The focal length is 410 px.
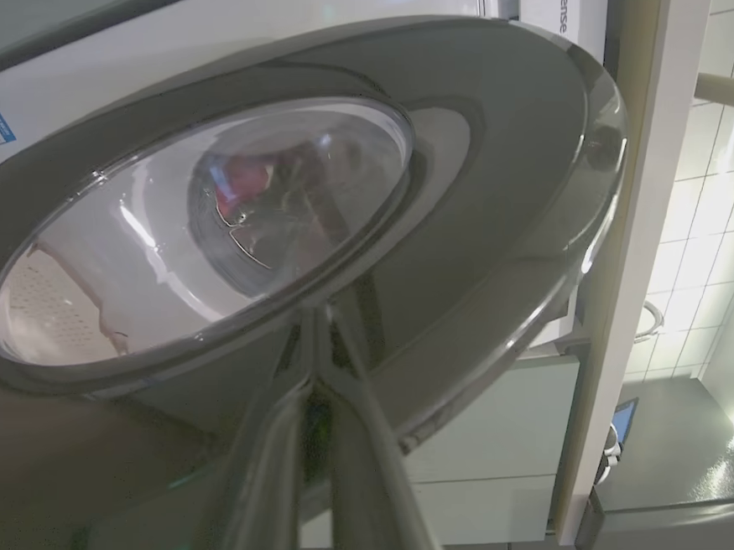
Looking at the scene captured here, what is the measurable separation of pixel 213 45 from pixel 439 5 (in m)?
0.235

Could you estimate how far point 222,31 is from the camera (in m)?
0.404

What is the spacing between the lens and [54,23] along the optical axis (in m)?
0.397

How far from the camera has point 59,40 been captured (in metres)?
0.407

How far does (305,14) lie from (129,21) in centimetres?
18.9

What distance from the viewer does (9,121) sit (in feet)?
1.505

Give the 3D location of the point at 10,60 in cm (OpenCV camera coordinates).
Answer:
(-40.9, -24.8, 41.7)

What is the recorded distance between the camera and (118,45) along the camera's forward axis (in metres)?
0.411

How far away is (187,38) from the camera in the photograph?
40.8cm

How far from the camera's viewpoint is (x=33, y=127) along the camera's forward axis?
46.4 cm

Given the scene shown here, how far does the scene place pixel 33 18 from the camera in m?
0.392

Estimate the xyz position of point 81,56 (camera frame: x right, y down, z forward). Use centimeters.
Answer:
(-31.6, -24.4, 41.6)

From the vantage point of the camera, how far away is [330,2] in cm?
38.9

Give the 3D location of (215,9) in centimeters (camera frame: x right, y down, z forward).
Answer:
(-15.2, -26.9, 39.2)
